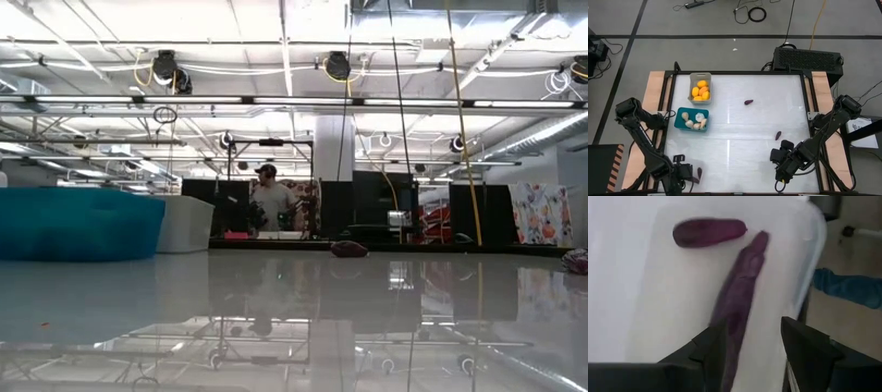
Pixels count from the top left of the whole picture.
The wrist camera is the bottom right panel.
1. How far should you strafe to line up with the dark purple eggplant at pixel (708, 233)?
My estimate is 0.034 m left.
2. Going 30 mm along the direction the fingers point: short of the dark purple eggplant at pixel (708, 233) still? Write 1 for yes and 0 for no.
1
